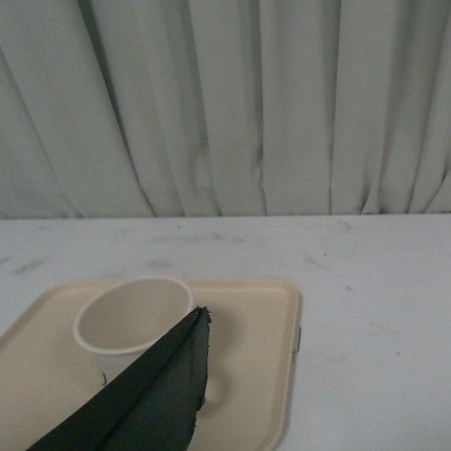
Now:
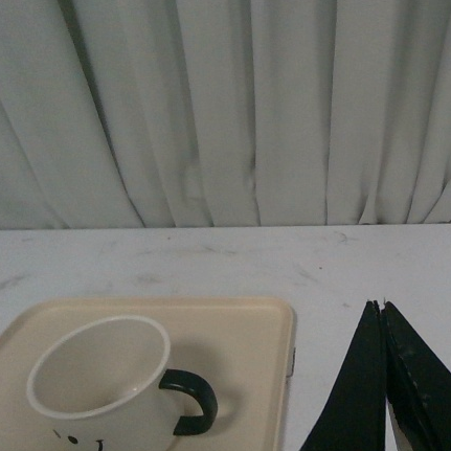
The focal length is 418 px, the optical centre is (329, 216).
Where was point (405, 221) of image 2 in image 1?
[407, 211]
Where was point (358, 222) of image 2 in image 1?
[361, 211]
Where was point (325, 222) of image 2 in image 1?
[330, 211]
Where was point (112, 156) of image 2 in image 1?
[125, 147]
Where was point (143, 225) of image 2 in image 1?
[154, 214]
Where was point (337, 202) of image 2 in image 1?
[341, 192]
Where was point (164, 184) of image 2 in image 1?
[175, 175]
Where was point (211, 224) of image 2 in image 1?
[220, 213]
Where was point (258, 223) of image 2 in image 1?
[265, 212]
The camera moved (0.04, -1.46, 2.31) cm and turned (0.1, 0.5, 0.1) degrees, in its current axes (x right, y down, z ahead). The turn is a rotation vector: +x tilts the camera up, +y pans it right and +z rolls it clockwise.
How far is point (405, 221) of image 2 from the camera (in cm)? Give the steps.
Same point in image 1: (407, 211)
Lens distortion: small
With the camera's turn undone = (407, 211) rotated by (-0.1, -0.5, -0.1) degrees = (403, 212)
Disparity in y = 212 − 221 = -9 px, too small to triangulate
Depth ≈ 64.3 cm
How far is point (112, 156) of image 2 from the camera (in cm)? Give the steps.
Same point in image 1: (125, 147)
Lens distortion: small
With the camera's turn undone = (125, 147) rotated by (-0.1, -0.5, -0.1) degrees = (120, 148)
Disparity in x = 120 − 112 = 8 px, too small to triangulate
Depth ≈ 56.9 cm
